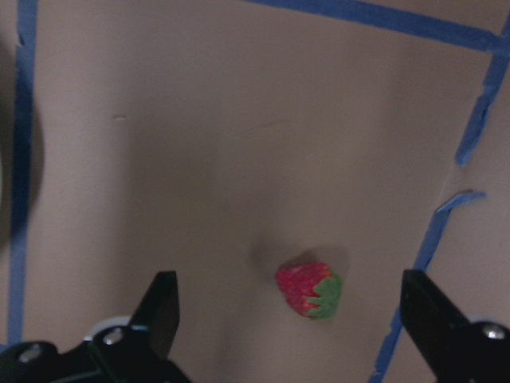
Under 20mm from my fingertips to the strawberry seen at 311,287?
no

